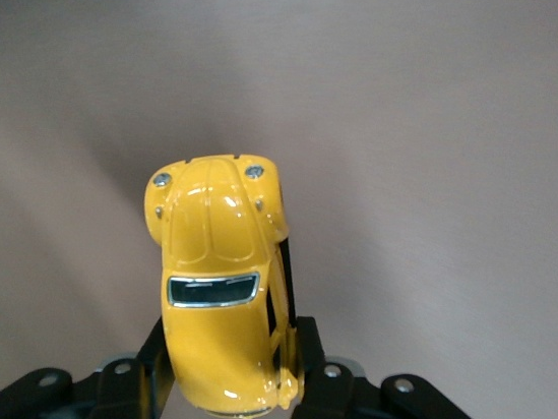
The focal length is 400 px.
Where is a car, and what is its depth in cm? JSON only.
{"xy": [219, 280], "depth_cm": 12.3}
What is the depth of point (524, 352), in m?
0.232
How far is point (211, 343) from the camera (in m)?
0.124
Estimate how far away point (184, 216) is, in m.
0.123
